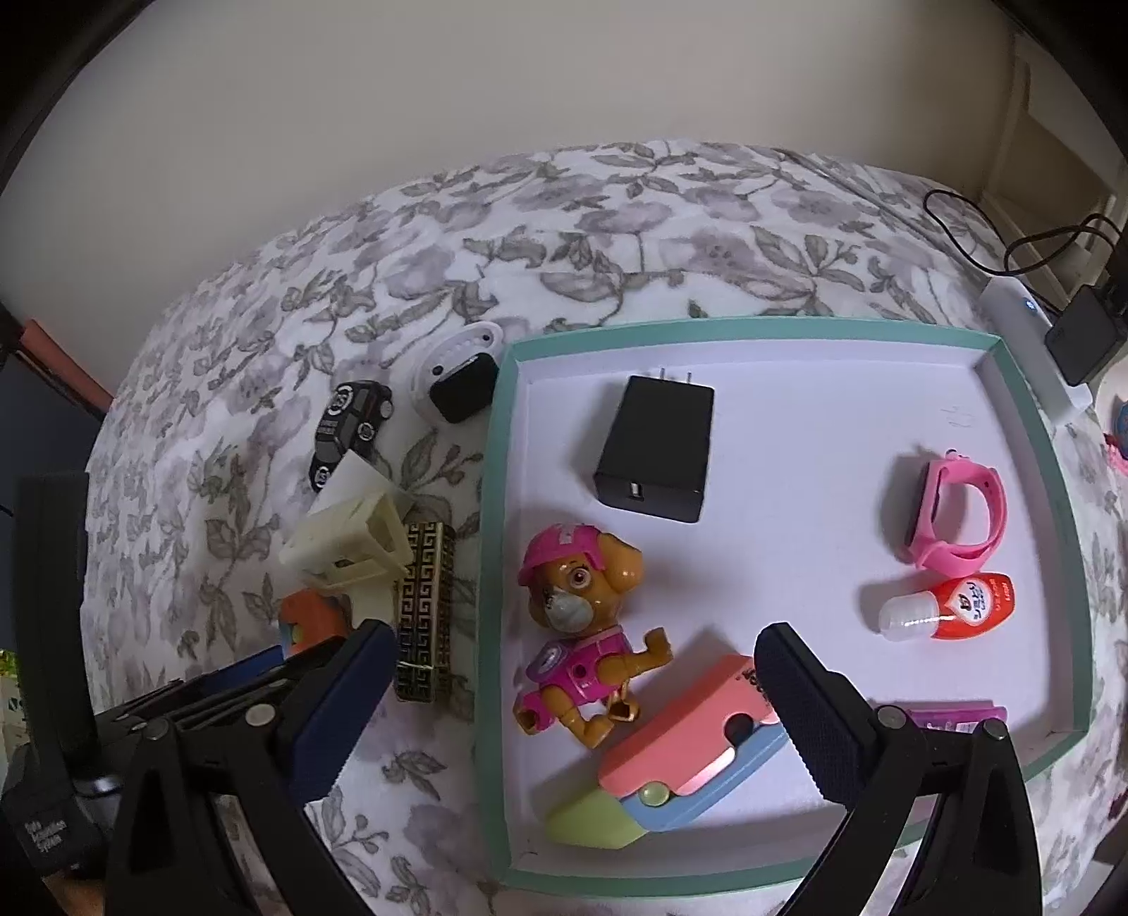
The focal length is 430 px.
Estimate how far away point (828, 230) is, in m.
0.231
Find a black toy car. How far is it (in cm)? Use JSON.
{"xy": [358, 409], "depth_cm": 21.2}
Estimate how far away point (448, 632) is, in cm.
17.9
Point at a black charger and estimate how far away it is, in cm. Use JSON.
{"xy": [652, 468], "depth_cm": 15.6}
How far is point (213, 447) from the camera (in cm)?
26.5
